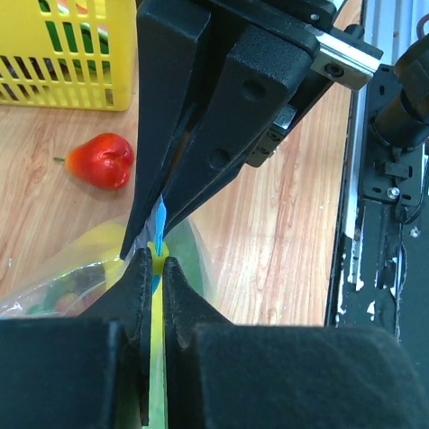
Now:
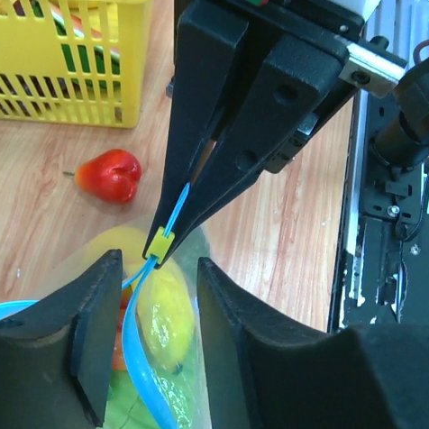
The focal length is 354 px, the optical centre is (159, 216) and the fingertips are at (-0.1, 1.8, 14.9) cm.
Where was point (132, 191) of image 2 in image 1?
[125, 176]
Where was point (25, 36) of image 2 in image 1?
[7, 13]
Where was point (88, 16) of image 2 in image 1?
out of view
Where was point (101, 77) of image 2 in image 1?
[89, 57]
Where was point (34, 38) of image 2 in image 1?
[17, 15]
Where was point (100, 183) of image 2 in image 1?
[91, 169]
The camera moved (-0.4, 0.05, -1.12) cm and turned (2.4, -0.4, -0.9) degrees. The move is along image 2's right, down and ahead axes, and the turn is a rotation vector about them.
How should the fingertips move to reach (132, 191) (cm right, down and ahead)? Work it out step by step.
Match in image 1: (125, 176)
Lens distortion: small
With the camera's turn undone = (125, 176) rotated by (-2.4, 0.4, 0.9) degrees = (128, 190)
Disparity in x = 128 - 132 = -4 px, too small to triangulate
Estimated depth: about 40.7 cm
Right of the camera = (x - centre x) * depth / focal length = (132 - 159) * 40.7 / 354 = -3.1 cm
Down from the camera = (y - centre y) * depth / focal length = (191 - 216) * 40.7 / 354 = -2.9 cm
From the fingertips = (right, down, depth) - fingertips = (-3.1, -2.9, 40.7) - (-0.1, 1.8, 14.9) = (-3.0, -4.7, 25.8) cm
Between the fingers? no
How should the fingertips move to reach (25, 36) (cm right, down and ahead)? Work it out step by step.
Match in image 1: (7, 13)
Lens distortion: small
With the camera's turn undone = (7, 13) rotated by (-2.4, 0.4, 0.9) degrees = (16, 31)
Disparity in x = 16 - 25 = -9 px, too small to triangulate
Estimated depth: about 30.9 cm
Right of the camera: about -11.9 cm
Down from the camera: about -16.0 cm
From the fingertips = (right, down, depth) - fingertips = (-11.9, -16.0, 30.9) - (-0.1, 1.8, 14.9) = (-11.8, -17.8, 16.0) cm
Between the fingers? no
